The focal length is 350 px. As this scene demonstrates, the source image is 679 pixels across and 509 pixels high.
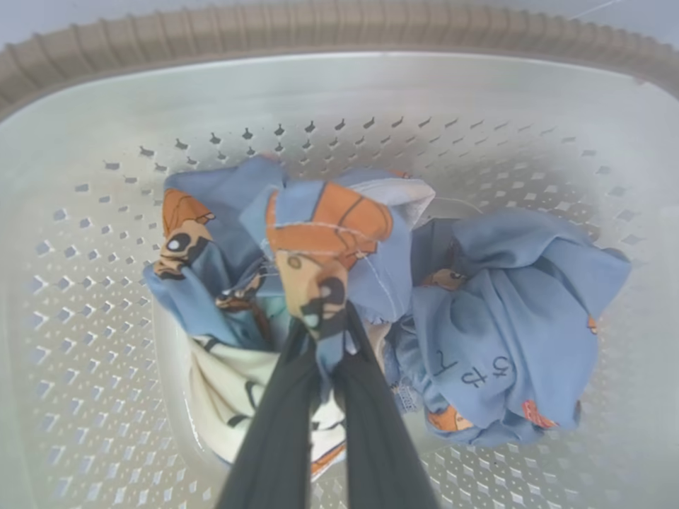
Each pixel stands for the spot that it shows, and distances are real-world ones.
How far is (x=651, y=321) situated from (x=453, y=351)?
10.9 centimetres

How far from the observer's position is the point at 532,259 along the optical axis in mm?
148

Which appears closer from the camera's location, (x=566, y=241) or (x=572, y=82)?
(x=572, y=82)

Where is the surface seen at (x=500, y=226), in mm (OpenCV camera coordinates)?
(78, -14, 170)

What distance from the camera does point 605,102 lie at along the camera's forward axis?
0.407 feet

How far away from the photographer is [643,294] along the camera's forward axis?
17.1 cm

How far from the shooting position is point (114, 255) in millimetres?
139

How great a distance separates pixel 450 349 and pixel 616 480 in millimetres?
130

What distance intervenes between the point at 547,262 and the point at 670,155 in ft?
0.202

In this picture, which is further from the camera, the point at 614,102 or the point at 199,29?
the point at 614,102

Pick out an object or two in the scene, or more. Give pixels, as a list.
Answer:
- clothes [324,233]
- basket [98,127]

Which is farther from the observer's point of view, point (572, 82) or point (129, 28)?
point (572, 82)

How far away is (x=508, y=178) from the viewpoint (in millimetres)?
175

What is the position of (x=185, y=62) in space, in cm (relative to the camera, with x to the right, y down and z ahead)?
(-4.4, -5.5, 9.7)

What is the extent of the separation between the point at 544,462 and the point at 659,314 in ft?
0.355

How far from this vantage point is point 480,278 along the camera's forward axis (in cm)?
16.1

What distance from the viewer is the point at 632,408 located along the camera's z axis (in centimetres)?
18.3

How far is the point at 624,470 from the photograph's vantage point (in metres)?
0.180
